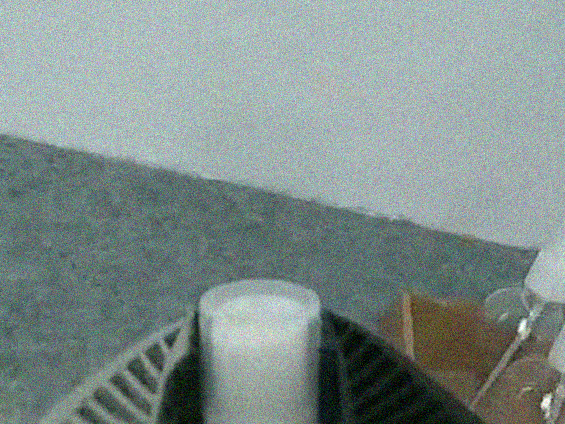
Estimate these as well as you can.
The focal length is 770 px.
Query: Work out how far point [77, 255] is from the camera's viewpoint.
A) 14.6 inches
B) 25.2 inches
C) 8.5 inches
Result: A
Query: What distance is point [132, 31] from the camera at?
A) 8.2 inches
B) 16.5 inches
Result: B
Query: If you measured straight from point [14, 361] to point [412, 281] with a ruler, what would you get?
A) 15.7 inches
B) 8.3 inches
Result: B
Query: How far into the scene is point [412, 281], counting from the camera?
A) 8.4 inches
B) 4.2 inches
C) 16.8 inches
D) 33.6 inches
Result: C
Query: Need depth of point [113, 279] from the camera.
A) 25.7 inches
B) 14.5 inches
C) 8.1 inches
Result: B
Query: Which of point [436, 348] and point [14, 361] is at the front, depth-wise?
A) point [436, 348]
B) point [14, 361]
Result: B
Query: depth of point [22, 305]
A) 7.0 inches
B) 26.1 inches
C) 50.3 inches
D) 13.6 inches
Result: D
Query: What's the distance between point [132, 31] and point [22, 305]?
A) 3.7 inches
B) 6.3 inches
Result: B
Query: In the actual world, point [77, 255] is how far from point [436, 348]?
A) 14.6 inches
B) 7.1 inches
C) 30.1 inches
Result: B
